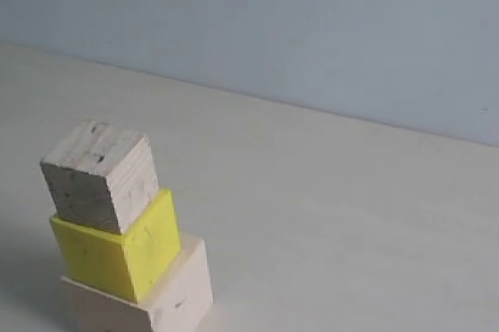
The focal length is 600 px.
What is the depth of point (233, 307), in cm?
52.1
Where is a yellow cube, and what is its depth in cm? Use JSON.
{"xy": [124, 264], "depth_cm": 40.1}
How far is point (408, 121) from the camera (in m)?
0.700
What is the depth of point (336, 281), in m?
0.538
